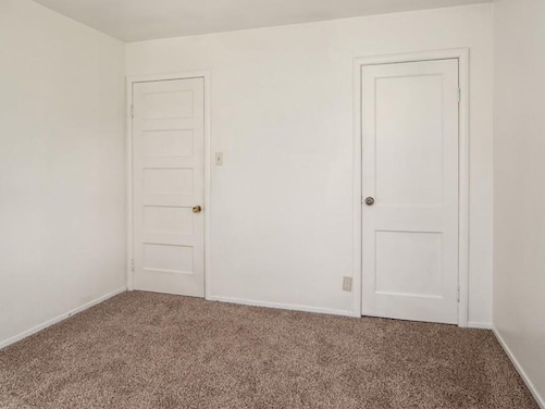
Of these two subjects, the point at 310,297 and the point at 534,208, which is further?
the point at 310,297

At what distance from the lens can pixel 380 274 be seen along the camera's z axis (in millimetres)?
3045

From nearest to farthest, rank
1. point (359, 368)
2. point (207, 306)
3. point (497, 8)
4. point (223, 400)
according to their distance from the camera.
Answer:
1. point (223, 400)
2. point (359, 368)
3. point (497, 8)
4. point (207, 306)

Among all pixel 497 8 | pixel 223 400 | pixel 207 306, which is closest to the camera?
pixel 223 400

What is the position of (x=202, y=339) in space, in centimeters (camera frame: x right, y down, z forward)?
(-49, 94, 255)

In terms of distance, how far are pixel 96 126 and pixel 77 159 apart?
375 millimetres

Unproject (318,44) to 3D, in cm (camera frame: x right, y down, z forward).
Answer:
(37, -130, 308)

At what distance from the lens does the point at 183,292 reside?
3.50 meters

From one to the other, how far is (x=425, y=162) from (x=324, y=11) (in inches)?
54.5

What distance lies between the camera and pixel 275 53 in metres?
3.17

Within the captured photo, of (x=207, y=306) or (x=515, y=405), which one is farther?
(x=207, y=306)

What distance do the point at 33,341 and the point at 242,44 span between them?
2.83 m

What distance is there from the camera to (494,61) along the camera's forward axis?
9.02 ft

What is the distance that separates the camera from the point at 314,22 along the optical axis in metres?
3.08

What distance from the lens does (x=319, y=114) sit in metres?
3.08

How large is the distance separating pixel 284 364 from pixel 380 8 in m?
2.61

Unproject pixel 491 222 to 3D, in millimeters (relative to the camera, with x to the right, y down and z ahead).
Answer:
(1585, 133, 2815)

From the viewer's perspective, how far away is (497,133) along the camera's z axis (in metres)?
2.66

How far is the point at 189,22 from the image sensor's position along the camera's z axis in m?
3.05

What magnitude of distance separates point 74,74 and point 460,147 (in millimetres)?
3052

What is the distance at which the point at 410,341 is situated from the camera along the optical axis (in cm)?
261

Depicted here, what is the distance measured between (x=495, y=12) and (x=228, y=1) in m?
1.87

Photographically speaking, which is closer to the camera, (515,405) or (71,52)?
(515,405)
